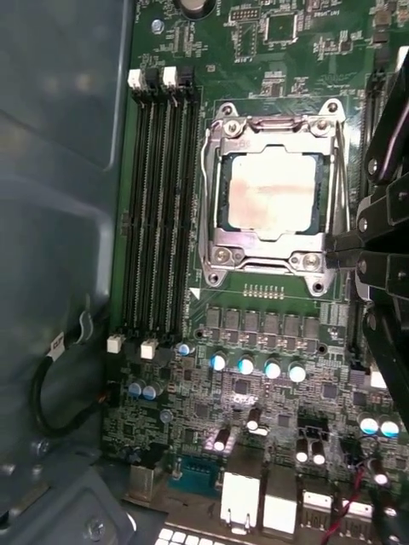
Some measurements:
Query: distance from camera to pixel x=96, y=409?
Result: 183 millimetres
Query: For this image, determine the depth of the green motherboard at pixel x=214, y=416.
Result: 189 millimetres
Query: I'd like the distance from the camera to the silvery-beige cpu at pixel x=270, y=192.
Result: 176 millimetres
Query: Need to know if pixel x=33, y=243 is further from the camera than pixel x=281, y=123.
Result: Nope
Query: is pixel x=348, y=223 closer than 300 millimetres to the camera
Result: Yep
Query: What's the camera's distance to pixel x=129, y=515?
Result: 161 millimetres
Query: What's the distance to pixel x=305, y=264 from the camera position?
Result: 172 millimetres
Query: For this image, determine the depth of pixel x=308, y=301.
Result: 178 millimetres
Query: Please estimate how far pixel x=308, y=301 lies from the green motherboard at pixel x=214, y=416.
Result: 83 millimetres
